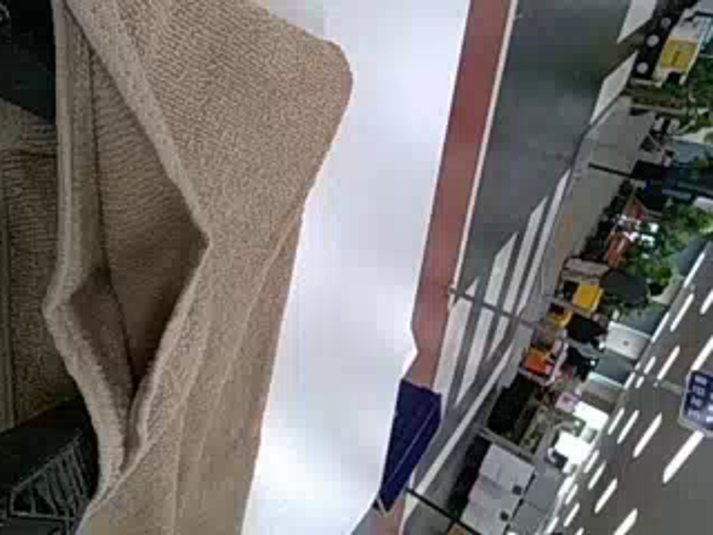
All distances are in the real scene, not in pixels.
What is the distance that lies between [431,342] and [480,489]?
16.693ft

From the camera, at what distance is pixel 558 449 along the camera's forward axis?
27.596 feet

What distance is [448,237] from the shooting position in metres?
3.38

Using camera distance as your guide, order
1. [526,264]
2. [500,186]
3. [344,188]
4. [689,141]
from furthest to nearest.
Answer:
[689,141] > [526,264] > [500,186] > [344,188]

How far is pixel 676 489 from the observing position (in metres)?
5.67

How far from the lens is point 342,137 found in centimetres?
33.6

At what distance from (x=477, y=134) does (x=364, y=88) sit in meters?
2.93

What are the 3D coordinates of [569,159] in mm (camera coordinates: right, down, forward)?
(2424, -1244, 5741)

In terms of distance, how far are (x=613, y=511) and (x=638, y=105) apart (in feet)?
18.96

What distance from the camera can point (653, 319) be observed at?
9.96 meters

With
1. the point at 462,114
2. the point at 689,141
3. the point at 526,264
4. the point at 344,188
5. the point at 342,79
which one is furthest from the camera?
the point at 689,141

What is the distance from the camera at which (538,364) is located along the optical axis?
8464 millimetres

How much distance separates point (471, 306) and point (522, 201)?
3.610ft

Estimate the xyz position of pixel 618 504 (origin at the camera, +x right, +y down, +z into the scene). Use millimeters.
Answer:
(3463, 3163, 6708)

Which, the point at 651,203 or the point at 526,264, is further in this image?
the point at 651,203

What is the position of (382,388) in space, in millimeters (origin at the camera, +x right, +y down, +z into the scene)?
(30, 152, 611)

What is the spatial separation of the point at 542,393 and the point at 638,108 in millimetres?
4877

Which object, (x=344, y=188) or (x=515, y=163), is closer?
(x=344, y=188)

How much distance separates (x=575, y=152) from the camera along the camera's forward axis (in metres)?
5.92

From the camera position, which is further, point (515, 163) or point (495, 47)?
point (515, 163)

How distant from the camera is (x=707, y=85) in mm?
7338

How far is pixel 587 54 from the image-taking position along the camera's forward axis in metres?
4.57

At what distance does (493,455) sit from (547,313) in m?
2.55
